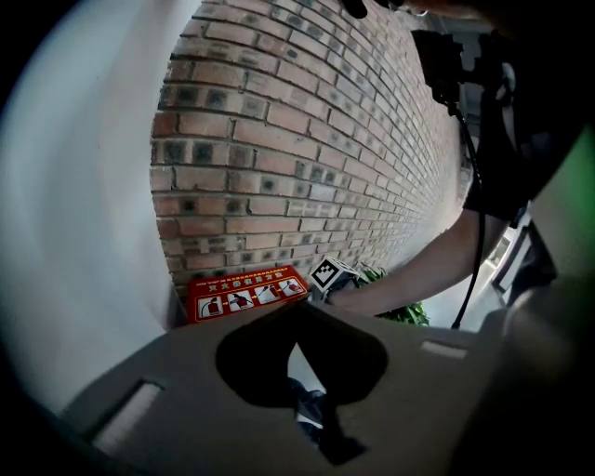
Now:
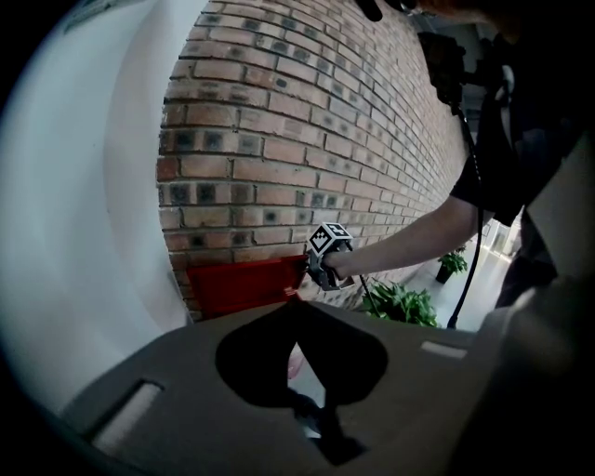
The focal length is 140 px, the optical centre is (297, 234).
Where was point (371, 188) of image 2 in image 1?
[368, 170]
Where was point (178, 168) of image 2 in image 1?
[175, 124]
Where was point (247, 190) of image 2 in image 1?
[247, 153]
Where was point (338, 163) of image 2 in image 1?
[340, 139]
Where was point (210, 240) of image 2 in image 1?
[202, 205]
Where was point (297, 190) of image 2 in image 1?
[297, 160]
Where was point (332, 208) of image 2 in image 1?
[330, 185]
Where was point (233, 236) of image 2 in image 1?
[227, 203]
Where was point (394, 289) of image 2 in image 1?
[382, 274]
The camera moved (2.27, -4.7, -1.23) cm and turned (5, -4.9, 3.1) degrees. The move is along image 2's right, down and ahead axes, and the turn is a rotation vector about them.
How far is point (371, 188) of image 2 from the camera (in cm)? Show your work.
Match in image 1: (368, 170)
Lens distortion: too large to triangulate
Depth ≈ 53.7 cm
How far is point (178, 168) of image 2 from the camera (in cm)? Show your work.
Match in image 1: (175, 124)
Lens distortion: too large to triangulate
Depth ≈ 23.9 cm
